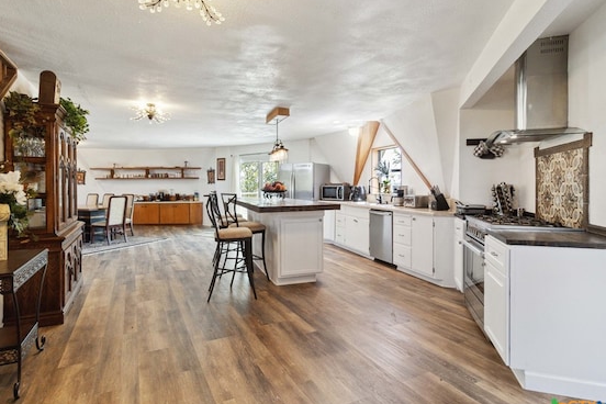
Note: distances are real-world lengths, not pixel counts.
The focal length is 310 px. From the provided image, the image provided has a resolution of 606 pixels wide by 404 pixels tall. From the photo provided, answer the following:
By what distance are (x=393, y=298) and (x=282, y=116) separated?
2908 millimetres

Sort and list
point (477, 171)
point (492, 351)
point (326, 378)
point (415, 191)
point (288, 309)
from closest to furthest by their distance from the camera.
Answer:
point (326, 378), point (492, 351), point (288, 309), point (477, 171), point (415, 191)

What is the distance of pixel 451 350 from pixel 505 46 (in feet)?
7.34

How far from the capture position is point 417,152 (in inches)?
184

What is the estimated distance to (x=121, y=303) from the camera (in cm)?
325

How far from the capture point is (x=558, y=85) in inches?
102

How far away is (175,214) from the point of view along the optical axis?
9.22 meters

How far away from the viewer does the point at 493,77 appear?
2743mm

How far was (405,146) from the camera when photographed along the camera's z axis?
4900 millimetres

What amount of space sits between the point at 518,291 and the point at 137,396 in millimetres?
2416

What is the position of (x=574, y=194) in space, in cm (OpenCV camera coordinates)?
(209, -6, 249)

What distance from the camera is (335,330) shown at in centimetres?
268

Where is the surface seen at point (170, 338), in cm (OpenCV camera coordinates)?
(-109, 112, 251)

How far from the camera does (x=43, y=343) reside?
2352 millimetres

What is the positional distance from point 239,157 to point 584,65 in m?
7.70

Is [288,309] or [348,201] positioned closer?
[288,309]

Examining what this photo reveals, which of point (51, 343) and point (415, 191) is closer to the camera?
point (51, 343)

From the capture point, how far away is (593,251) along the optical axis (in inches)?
73.8

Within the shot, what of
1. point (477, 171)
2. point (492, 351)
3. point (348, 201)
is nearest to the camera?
point (492, 351)

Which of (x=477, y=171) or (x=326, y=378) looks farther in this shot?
(x=477, y=171)

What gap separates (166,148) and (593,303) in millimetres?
9790

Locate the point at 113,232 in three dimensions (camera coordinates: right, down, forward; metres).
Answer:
(-4.41, 0.70, 7.01)

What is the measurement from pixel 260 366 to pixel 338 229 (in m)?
4.20
